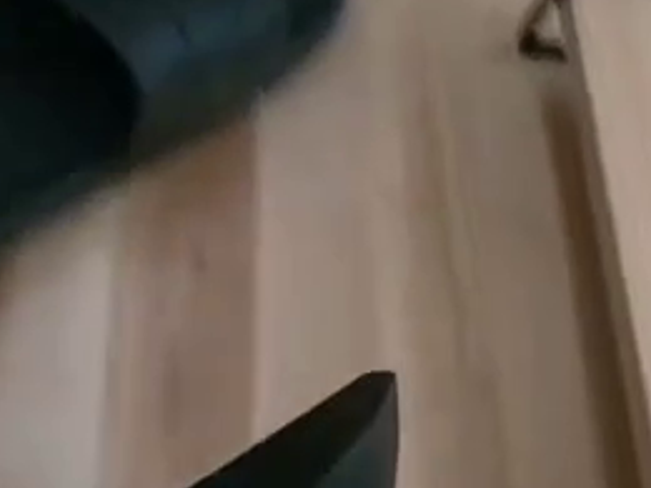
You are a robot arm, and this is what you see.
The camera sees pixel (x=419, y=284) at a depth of 0.300 m.
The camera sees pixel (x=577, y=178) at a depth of 0.338 m.
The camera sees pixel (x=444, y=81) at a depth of 0.345 m.
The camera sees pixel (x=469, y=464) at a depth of 0.274 m.
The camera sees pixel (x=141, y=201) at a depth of 0.292 m.
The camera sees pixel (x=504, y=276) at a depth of 0.309 m.
